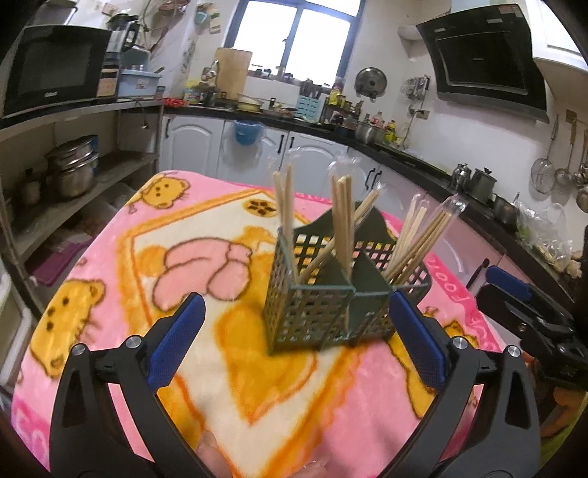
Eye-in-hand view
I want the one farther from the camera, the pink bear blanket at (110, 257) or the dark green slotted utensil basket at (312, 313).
The pink bear blanket is the more distant one.
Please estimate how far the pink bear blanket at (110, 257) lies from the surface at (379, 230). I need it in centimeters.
roughly 38.9 cm
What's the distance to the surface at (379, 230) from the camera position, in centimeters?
Depth: 26.0 cm.
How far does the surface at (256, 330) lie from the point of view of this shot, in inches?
The camera is 9.9 in from the surface at (256, 330).
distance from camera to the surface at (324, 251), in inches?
Depth: 9.7 in.
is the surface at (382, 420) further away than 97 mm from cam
Yes.
